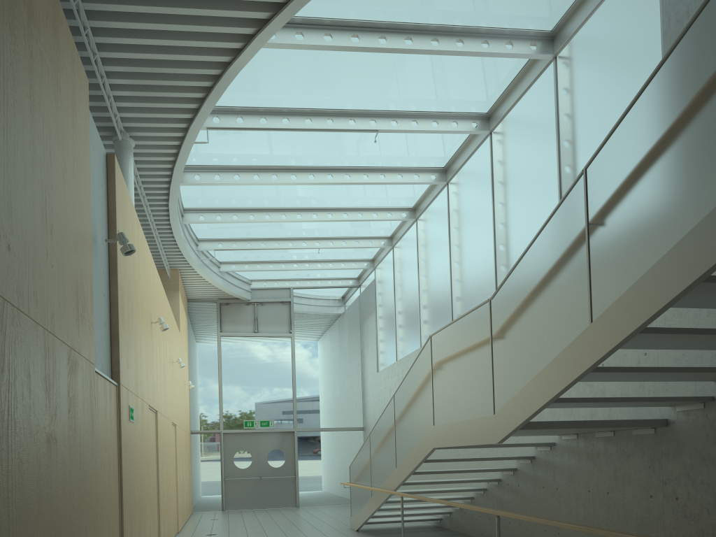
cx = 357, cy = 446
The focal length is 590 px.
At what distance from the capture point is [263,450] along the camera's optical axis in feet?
53.2

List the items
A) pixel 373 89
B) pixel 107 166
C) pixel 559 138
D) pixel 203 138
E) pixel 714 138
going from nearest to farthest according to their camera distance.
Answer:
pixel 714 138 < pixel 107 166 < pixel 559 138 < pixel 373 89 < pixel 203 138

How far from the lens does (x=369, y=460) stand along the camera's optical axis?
957 centimetres

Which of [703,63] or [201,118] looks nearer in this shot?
[703,63]

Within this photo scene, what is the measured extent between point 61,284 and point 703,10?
3578mm

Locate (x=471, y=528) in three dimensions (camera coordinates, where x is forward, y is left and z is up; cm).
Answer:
(950, -182, -132)

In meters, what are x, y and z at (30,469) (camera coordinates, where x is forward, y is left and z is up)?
(2.80, 1.54, -0.11)

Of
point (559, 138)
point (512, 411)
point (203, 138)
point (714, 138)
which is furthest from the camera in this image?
point (203, 138)

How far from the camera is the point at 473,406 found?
18.1 feet

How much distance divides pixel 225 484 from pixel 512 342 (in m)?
12.3

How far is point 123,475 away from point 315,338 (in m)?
11.7

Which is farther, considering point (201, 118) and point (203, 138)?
point (203, 138)

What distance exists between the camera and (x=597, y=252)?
364 cm

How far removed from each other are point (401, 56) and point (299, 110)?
1571 mm

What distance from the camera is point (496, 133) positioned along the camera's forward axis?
8374mm

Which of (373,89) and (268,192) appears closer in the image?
(373,89)

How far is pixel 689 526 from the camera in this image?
501cm

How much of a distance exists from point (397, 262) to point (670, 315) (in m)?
8.79

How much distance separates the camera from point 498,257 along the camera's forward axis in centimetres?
841

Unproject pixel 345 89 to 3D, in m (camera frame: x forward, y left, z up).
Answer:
(7.48, 0.15, 4.50)

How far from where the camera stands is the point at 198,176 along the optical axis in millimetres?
9564

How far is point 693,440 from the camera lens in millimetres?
4933

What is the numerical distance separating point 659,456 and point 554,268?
225cm
